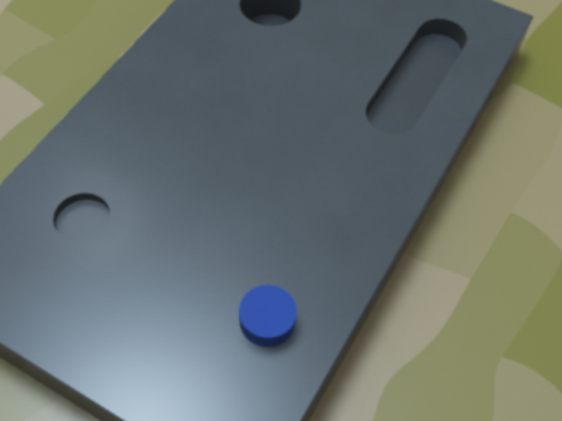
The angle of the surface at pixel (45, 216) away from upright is 89 degrees.
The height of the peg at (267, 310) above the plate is 0.7 cm.
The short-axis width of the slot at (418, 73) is 1.8 cm.
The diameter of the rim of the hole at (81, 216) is 1.8 cm.
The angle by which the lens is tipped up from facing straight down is 33 degrees.
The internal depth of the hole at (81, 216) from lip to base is 0.4 cm.
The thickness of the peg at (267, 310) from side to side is 1.6 cm.
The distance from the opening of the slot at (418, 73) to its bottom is 0.8 cm.
